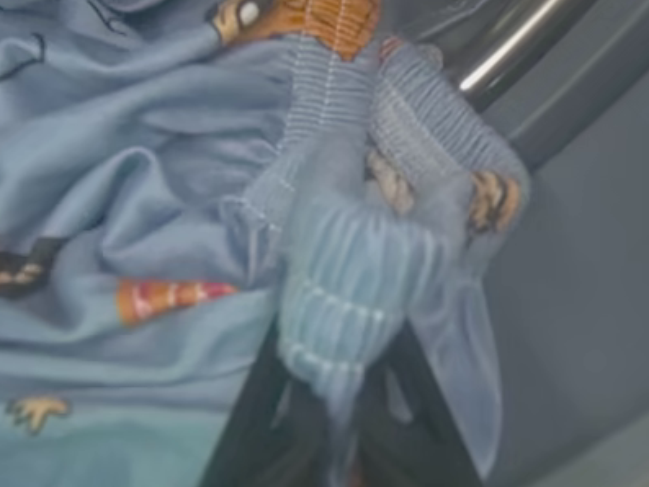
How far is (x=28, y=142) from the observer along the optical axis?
4.72 inches

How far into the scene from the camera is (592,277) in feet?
0.390

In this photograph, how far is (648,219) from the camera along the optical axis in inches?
4.54

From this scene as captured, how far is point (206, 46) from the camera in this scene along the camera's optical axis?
12.5 cm

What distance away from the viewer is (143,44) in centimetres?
12.6

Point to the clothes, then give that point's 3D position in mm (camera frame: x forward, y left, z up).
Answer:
[22,142], at (120, 45, 15)

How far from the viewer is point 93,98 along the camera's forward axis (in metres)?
0.123

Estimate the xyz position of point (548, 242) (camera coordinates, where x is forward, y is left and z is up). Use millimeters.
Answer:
(125, -35, 0)

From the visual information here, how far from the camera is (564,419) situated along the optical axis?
0.372 ft

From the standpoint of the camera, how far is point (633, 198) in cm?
11.9
